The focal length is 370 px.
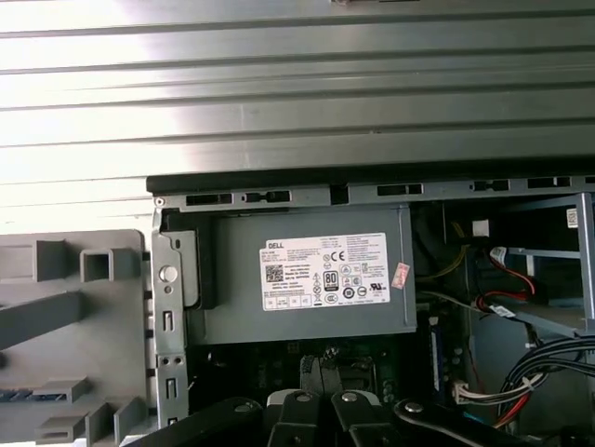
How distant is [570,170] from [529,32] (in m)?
0.258

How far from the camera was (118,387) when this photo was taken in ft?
1.205

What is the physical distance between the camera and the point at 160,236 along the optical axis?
210 millimetres

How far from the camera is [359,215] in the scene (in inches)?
8.86

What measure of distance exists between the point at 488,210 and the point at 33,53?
18.09 inches

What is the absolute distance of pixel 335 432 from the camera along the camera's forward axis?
0.108m

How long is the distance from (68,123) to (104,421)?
0.985 feet

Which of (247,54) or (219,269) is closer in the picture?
(219,269)

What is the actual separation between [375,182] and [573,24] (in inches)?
14.10

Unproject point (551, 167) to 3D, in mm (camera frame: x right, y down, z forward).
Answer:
(153, -37, 218)

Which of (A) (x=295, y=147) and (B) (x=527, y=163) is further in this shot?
(A) (x=295, y=147)

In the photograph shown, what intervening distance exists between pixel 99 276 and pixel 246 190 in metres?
0.221

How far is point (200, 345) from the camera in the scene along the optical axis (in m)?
0.222

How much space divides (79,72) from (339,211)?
1.104 ft

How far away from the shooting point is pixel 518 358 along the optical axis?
372 millimetres

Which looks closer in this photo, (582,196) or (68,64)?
(582,196)

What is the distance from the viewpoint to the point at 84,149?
0.380m

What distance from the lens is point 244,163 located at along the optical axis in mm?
382

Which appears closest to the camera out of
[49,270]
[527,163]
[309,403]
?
[309,403]

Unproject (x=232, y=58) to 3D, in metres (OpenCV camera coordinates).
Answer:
(-0.067, -0.179, 0.385)

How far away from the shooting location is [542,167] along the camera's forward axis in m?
0.218

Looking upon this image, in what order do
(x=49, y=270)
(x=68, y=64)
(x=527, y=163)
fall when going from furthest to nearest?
(x=68, y=64)
(x=49, y=270)
(x=527, y=163)

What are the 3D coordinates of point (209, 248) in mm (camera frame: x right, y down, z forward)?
(-51, 11, 216)
